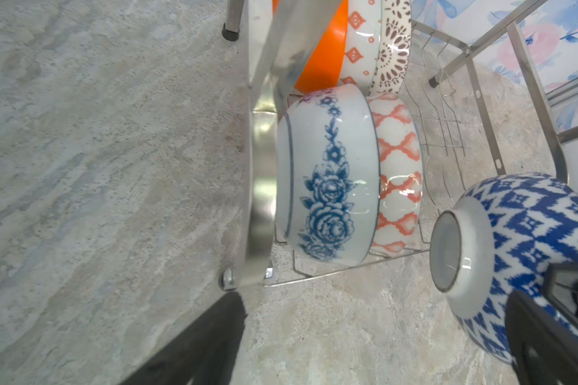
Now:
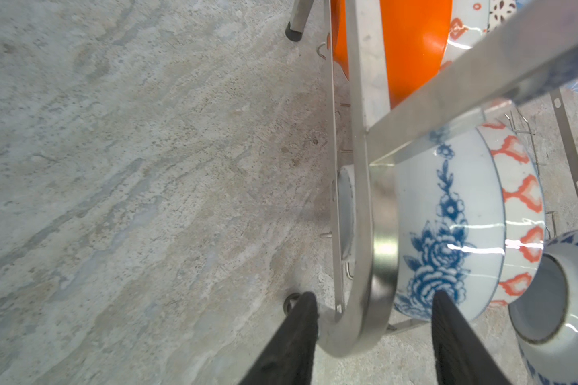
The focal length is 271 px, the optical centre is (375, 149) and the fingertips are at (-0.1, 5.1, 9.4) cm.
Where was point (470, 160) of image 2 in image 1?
[352, 117]
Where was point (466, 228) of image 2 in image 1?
[347, 168]
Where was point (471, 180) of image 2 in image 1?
[352, 132]
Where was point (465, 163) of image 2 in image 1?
[348, 119]
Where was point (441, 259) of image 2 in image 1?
[328, 195]
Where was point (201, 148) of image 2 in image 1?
[144, 141]
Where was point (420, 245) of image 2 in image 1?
[311, 186]
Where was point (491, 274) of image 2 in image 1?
[372, 207]
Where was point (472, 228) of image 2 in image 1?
[352, 168]
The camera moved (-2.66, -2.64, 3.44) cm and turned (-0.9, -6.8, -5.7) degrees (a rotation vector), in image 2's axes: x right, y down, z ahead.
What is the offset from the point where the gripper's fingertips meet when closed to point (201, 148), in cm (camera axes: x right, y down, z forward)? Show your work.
Same point in image 1: (144, 141)
Lens distortion: small
Without the rotation = (144, 141) rotated by (0.9, 6.8, 5.7) degrees = (196, 118)
Shift in y = 118 - 148 = -30 px
Pixels from centre = 118 - 149 = -31 px
Depth = (focal length · move down - pixels from centre · move ahead) / shift = (271 · (-2.64) - (-31) · 3.44) / (-30) = (-715.44 - (-106.64)) / (-30) = -608.8 / (-30) = 20.3 cm
Right of the camera = (x - centre x) · depth / focal length = (201 - 375) · 20.3 / 271 = -13.0 cm
Down from the camera = (y - centre y) · depth / focal length = (148 - 149) · 20.3 / 271 = -0.1 cm
Offset = (right, down, depth) - fingertips = (-13.0, -0.1, 20.3) - (-0.1, 5.1, 9.4) = (-12.9, -5.2, 10.9) cm
Between the fingers? no
